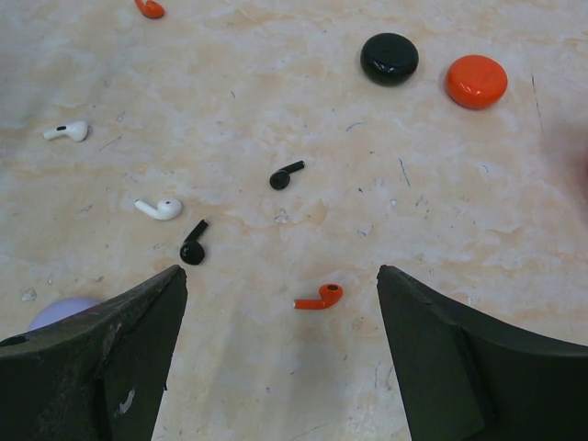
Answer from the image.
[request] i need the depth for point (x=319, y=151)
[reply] 11.0 in.
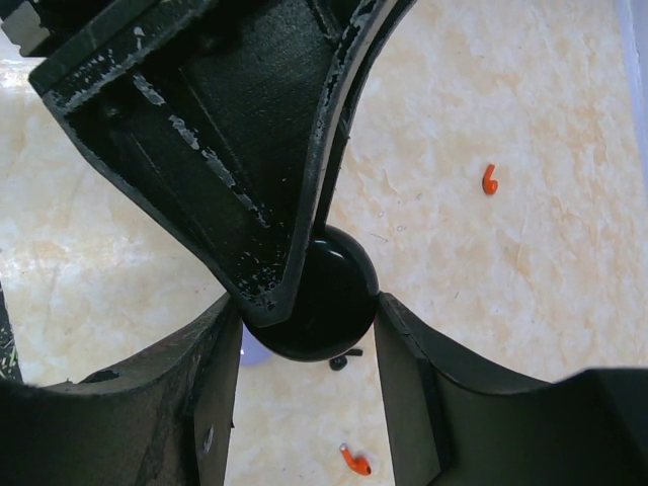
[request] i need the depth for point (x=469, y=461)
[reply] 2.4 in.
